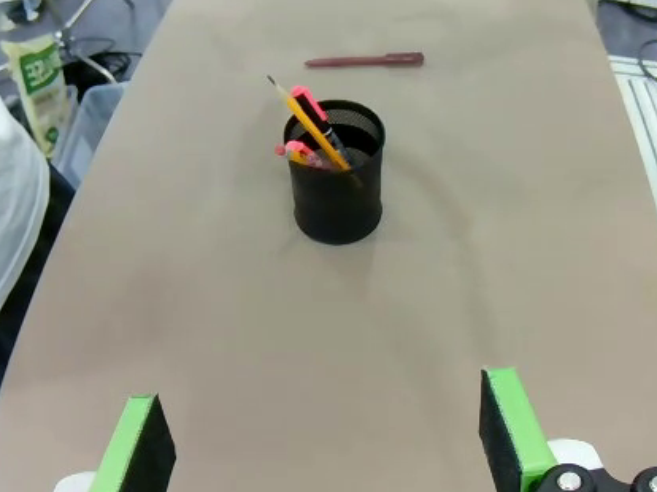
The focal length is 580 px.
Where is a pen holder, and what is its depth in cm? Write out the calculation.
Position in the image: (338, 208)
Edges: (290, 170), (379, 174)
Size in pixels = √((379 − 290)² + (174 − 170)²) = 89 px
True size ≈ 7.2 cm
Depth = focal length × true size / size in pixels = 580 × 7.2 / 89 = 46.9 cm
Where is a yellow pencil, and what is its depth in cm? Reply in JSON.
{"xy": [332, 153], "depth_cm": 45.0}
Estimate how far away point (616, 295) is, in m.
0.464
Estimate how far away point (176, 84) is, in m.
0.667
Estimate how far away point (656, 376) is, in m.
0.418
